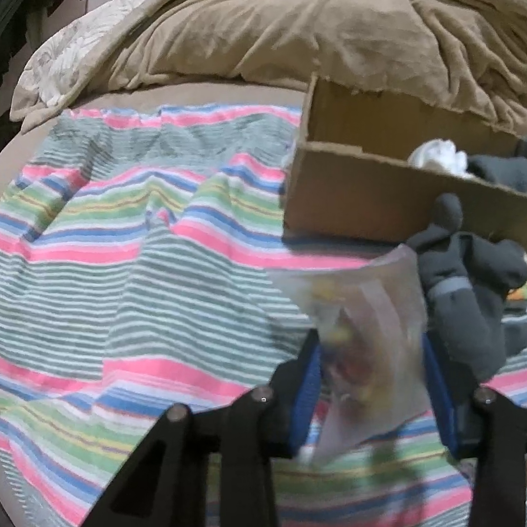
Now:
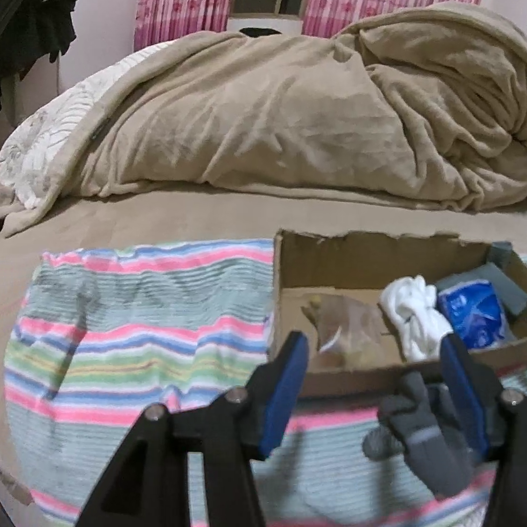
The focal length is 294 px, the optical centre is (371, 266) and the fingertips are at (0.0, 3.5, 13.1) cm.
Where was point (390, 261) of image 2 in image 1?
[421, 131]
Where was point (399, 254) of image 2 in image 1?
[431, 123]
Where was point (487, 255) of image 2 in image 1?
[518, 149]
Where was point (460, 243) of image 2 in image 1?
[492, 128]
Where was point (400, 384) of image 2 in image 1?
[433, 210]
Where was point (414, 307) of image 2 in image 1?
[444, 162]
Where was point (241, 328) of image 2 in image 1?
[256, 167]
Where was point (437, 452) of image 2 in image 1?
[469, 311]
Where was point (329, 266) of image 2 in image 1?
[359, 123]
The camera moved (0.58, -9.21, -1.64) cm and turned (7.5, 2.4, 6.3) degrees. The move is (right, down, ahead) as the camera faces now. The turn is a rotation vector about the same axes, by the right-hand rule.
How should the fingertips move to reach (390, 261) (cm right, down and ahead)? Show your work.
Same point in image 1: (421, 131)
Lens distortion: too large to triangulate
Depth ≈ 28.2 cm
Right of the camera = (x − centre x) × depth ÷ focal length = (390 − 371) × 28.2 ÷ 294 = 1.8 cm
Down from the camera = (y − centre y) × depth ÷ focal length = (261 − 266) × 28.2 ÷ 294 = -0.5 cm
Offset = (right, down, depth) − fingertips = (1.8, -0.5, 28.2) − (0.0, 3.5, 13.1) = (1.8, -4.0, 15.1) cm
Between the fingers? no
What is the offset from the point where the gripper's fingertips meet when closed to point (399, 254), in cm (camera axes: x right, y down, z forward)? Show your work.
Same point in image 1: (431, 123)
Lens distortion: too large to triangulate
Depth ≈ 28.0 cm
Right of the camera = (x − centre x) × depth ÷ focal length = (399 − 371) × 28.0 ÷ 294 = 2.7 cm
Down from the camera = (y − centre y) × depth ÷ focal length = (254 − 266) × 28.0 ÷ 294 = -1.1 cm
Offset = (right, down, depth) − fingertips = (2.7, -1.1, 28.0) − (0.0, 3.5, 13.1) = (2.7, -4.6, 14.9) cm
Between the fingers? no
